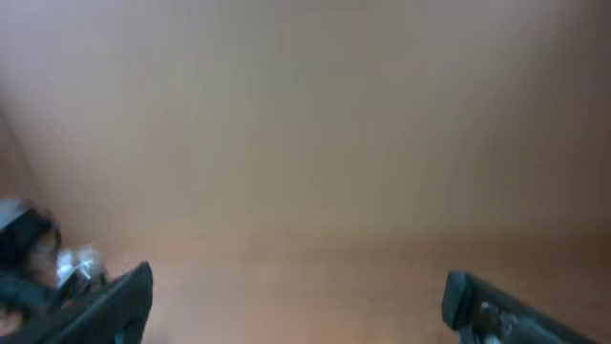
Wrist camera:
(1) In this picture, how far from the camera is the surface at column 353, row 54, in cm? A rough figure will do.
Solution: 64cm
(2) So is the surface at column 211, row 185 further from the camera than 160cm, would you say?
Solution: nope
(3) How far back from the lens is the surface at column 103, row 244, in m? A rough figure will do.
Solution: 0.91m
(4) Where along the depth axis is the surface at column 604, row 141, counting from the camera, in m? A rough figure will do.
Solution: 0.60m
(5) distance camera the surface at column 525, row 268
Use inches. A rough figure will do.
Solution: 22in
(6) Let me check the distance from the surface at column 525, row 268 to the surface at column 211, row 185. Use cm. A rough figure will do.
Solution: 72cm
